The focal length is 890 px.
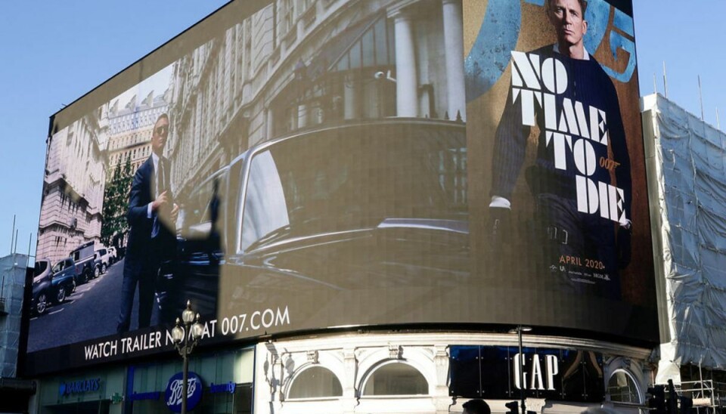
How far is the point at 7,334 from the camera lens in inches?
2685

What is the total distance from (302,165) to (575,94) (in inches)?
577

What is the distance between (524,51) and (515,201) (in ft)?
26.4

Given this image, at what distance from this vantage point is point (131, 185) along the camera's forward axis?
188 ft

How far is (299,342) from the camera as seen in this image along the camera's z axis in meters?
44.2

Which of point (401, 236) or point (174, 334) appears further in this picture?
point (401, 236)

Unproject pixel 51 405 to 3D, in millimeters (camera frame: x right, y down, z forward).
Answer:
(-21286, 13546, 61031)

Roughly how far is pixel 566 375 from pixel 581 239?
6.85 meters

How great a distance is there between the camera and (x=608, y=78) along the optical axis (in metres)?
48.6

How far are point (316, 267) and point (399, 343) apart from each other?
5764 millimetres

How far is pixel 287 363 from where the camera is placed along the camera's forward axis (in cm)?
4441

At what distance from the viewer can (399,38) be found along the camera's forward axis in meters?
44.9

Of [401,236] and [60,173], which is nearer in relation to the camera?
[401,236]

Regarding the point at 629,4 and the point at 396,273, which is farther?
the point at 629,4

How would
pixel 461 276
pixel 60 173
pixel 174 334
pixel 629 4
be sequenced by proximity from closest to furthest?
pixel 174 334
pixel 461 276
pixel 629 4
pixel 60 173

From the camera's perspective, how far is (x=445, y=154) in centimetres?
4325

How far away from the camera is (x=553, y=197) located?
1731 inches

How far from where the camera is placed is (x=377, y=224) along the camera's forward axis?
43.2 metres

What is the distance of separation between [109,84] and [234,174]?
19035mm

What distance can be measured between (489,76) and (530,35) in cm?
352

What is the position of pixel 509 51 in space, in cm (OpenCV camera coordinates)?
(740, -786, 4525)

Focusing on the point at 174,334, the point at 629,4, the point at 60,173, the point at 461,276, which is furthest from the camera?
the point at 60,173

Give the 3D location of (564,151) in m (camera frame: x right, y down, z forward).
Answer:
(10.13, -2.79, 44.97)
